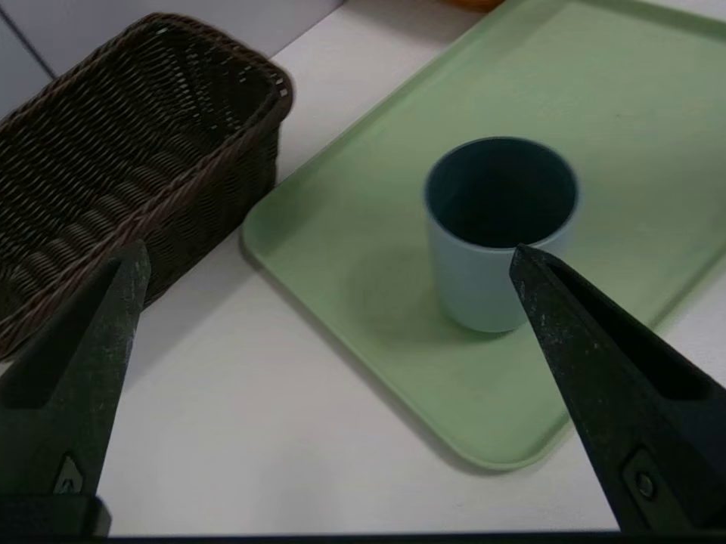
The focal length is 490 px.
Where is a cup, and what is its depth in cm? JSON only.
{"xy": [484, 279], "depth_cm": 24.1}
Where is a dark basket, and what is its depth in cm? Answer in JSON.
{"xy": [38, 188], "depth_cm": 42.9}
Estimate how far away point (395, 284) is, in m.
0.339
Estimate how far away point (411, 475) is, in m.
0.275
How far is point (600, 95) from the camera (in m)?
0.375
